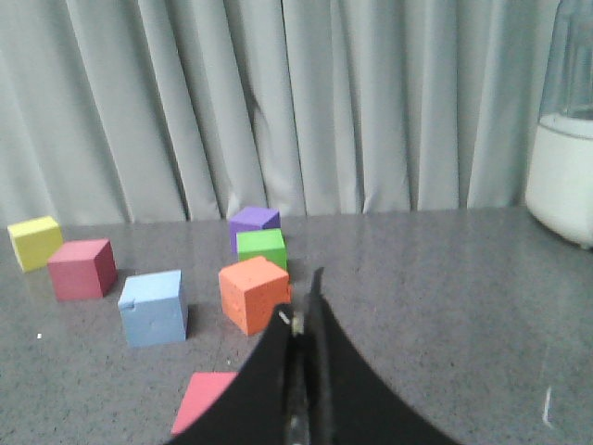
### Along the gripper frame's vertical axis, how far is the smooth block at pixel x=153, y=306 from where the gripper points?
down by 19.8cm

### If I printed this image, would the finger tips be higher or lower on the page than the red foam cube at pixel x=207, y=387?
higher

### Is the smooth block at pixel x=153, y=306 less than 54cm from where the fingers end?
yes

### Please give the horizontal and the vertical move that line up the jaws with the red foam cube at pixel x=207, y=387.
left by 7.3cm and down by 18.6cm

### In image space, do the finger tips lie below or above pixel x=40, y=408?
above

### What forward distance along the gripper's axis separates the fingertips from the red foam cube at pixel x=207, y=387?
19.3cm

